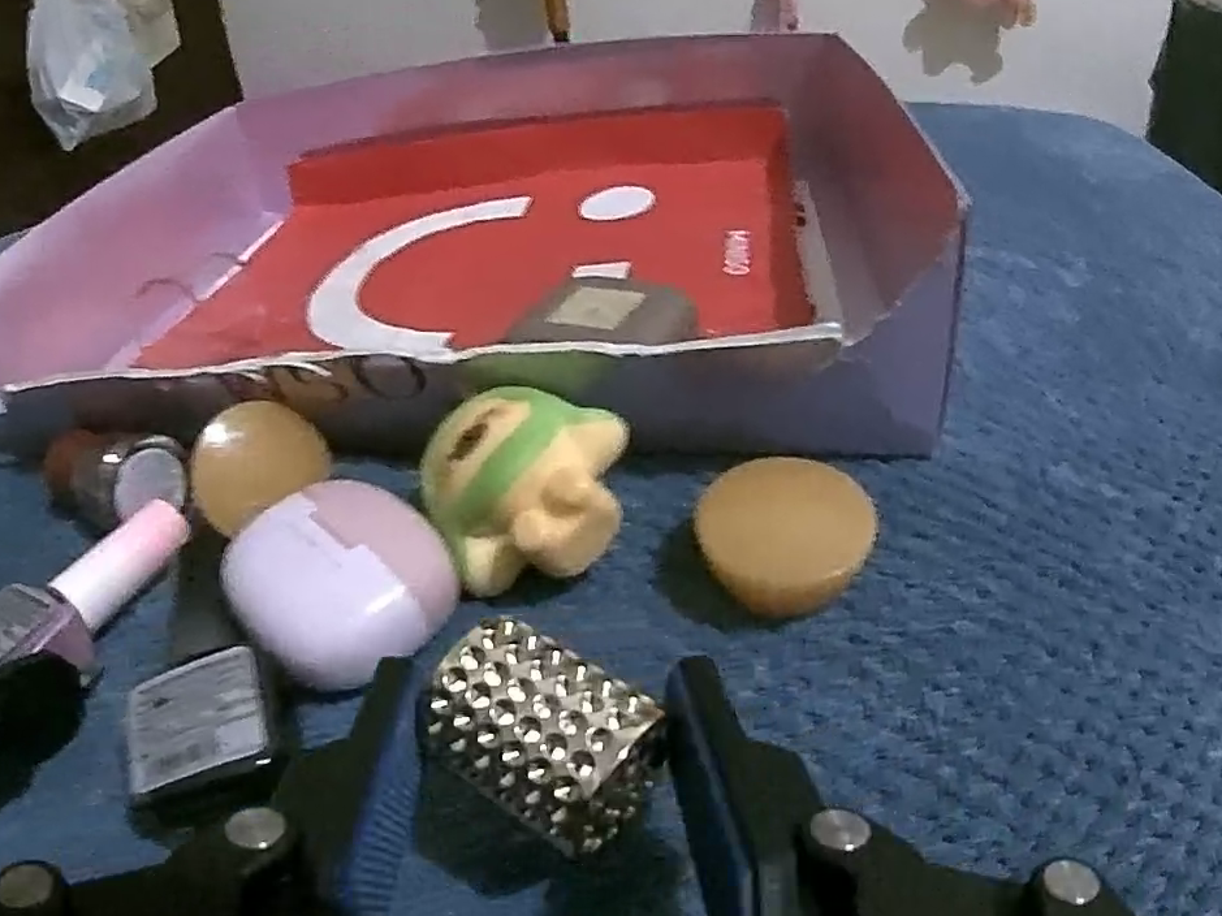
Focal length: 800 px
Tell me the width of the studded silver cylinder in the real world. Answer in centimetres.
2.4 cm
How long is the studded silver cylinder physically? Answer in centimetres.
3.5 cm
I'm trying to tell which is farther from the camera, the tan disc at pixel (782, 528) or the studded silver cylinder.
the tan disc
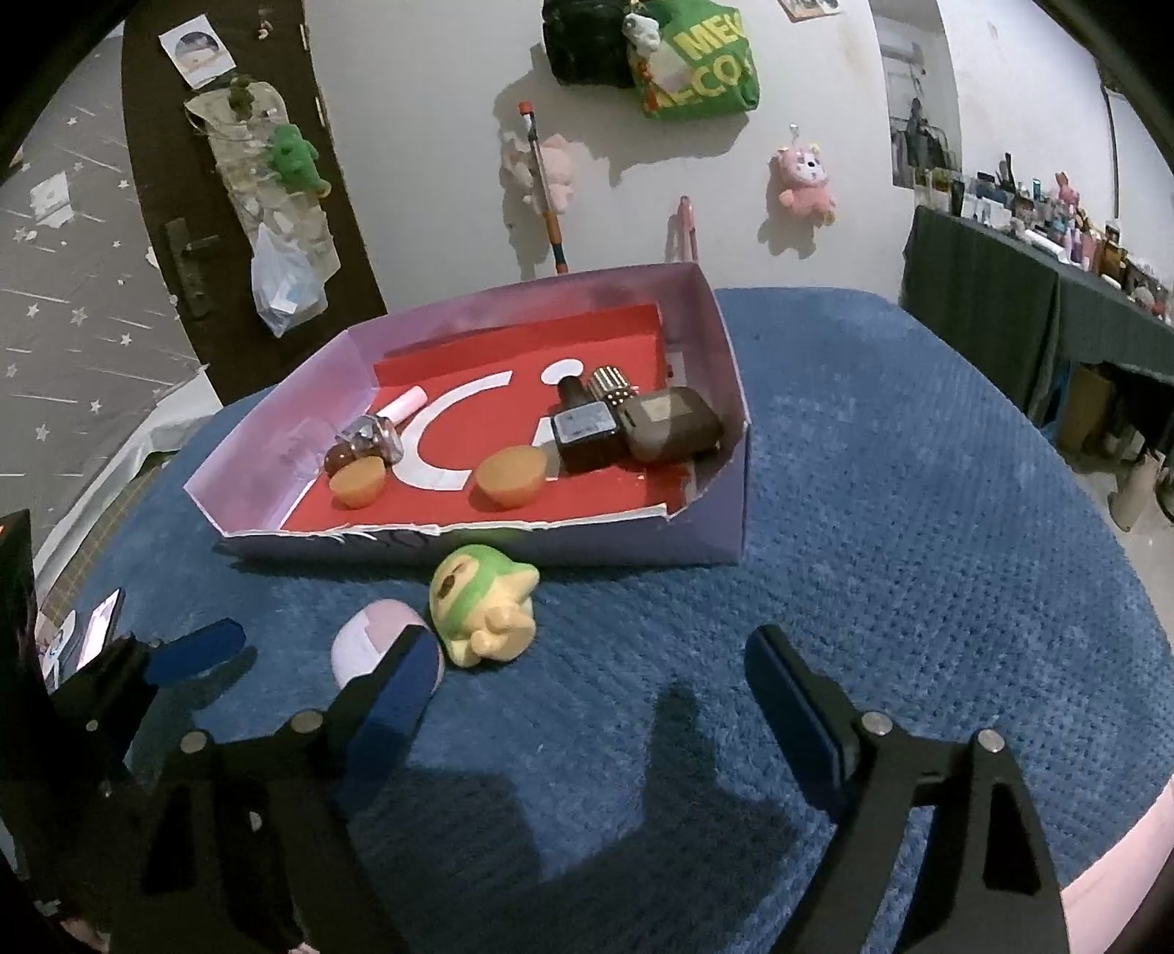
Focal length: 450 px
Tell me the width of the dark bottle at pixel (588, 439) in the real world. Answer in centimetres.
3.3 cm
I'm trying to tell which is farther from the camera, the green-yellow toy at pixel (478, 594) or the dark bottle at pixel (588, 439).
the dark bottle
